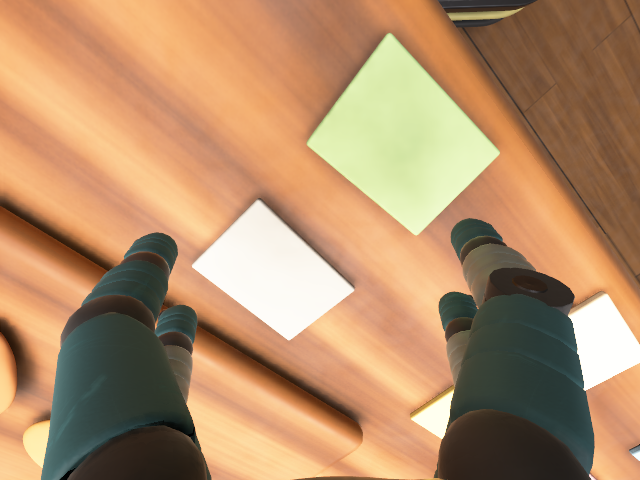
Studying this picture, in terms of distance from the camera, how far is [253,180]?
17.5 cm

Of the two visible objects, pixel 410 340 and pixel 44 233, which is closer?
pixel 44 233

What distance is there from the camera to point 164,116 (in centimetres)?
15.8

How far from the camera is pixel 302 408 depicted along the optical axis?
23.1 cm

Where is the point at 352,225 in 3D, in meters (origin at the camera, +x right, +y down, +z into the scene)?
(0.022, -0.010, 0.189)

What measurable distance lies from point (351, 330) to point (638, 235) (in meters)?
1.657

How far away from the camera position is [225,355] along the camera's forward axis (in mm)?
210

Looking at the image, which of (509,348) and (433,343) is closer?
(509,348)

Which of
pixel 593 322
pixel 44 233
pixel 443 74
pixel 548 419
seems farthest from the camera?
pixel 593 322

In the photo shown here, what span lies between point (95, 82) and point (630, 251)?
184.0cm

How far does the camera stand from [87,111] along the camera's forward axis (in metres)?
0.156

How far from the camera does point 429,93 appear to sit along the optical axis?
0.499 feet

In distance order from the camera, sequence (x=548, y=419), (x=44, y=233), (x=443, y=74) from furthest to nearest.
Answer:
(x=44, y=233)
(x=443, y=74)
(x=548, y=419)

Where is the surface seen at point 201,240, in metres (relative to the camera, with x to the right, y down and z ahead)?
(-0.081, 0.000, 0.190)

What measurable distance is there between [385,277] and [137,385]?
0.178 metres

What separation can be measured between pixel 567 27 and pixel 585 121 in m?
0.322

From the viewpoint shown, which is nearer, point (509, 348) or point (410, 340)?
point (509, 348)

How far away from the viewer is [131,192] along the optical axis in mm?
175

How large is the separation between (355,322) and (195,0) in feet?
0.728

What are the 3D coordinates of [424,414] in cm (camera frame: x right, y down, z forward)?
(9.8, 16.4, 26.1)

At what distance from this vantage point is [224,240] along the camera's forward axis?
7.24 inches

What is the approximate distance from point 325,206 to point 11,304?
211 mm

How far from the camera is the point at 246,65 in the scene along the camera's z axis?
0.150 m
